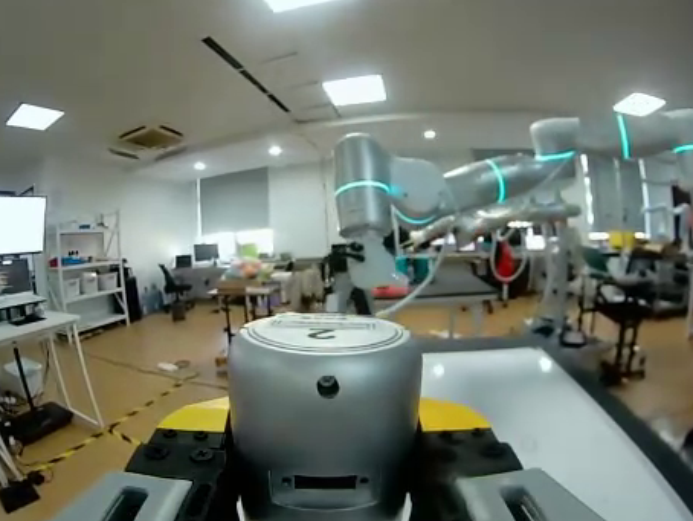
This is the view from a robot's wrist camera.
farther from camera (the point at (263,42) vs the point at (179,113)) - The point at (179,113)
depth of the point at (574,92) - 2.69 meters
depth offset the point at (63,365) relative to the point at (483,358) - 1.49 meters
